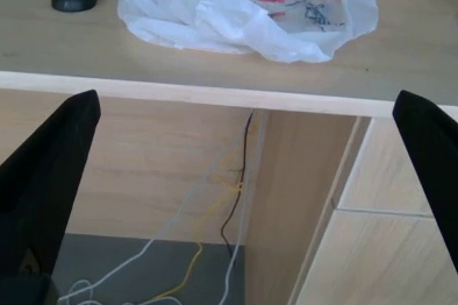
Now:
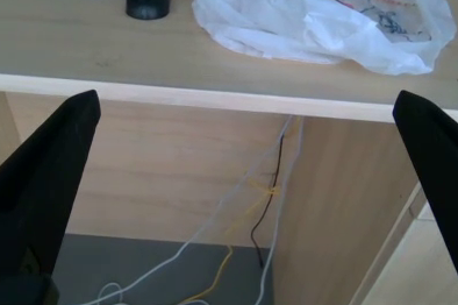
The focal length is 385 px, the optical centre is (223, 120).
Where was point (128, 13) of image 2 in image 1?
[53, 6]
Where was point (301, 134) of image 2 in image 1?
[262, 130]
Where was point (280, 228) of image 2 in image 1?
[248, 225]
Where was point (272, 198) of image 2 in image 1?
[240, 195]
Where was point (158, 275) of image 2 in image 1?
[129, 272]
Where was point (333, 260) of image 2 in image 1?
[281, 254]
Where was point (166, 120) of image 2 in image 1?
[131, 117]
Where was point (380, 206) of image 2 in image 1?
[312, 198]
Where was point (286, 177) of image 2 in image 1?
[252, 174]
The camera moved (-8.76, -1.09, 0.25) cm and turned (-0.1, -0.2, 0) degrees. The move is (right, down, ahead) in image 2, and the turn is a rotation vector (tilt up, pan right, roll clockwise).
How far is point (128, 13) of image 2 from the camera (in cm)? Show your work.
Match in image 1: (53, 6)
Lens distortion: small
Without the rotation = (53, 6) rotated by (0.1, 0.2, 0) degrees = (55, 5)
Shift in x = 55 - 128 = -73 px
Pixels from centre = 55 - 223 = -168 px
Depth = (focal length × move right - pixels from centre × move ahead) / shift = (385 × (-8.76) - (-168) × 0.25) / (-73) = (-3372.6 - (-42)) / (-73) = -3330.6 / (-73) = 45.6 cm
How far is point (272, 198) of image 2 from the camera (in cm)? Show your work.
Match in image 1: (240, 195)
Lens distortion: small
Without the rotation = (240, 195) rotated by (0.1, 0.2, 0) degrees = (241, 194)
Shift in x = 241 - 272 = -31 px
Pixels from centre = 241 - 223 = 18 px
Depth = (focal length × move right - pixels from centre × move ahead) / shift = (385 × (-8.76) - 18 × 0.25) / (-31) = (-3372.6 - 4.5) / (-31) = -3377.1 / (-31) = 108.9 cm
